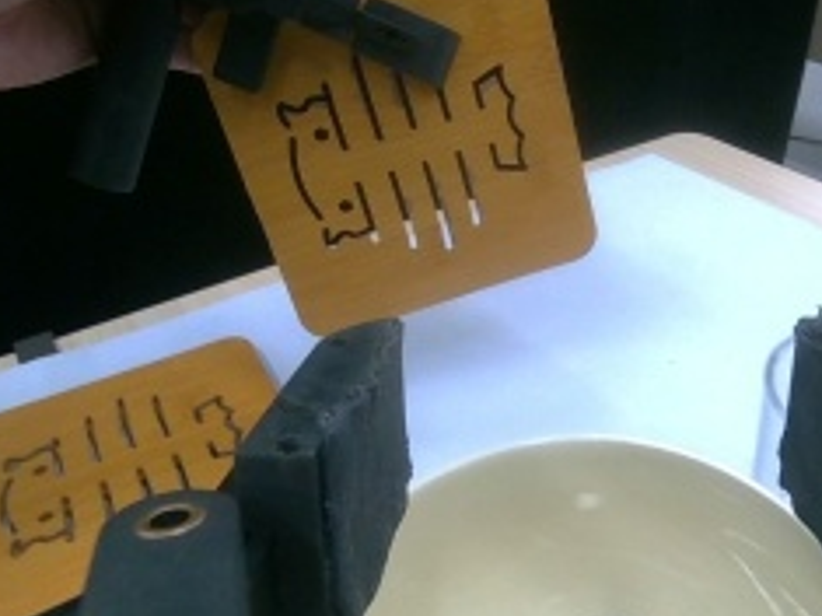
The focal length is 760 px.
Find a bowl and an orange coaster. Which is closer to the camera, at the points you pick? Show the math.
Bowl: pixel (613, 603), depth: about 19.5 cm
Orange coaster: pixel (411, 176), depth: about 32.8 cm
Comparison: 19.5 < 32.8
Closer: bowl
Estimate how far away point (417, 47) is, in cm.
30.3
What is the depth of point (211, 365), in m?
0.39
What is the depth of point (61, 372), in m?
0.40
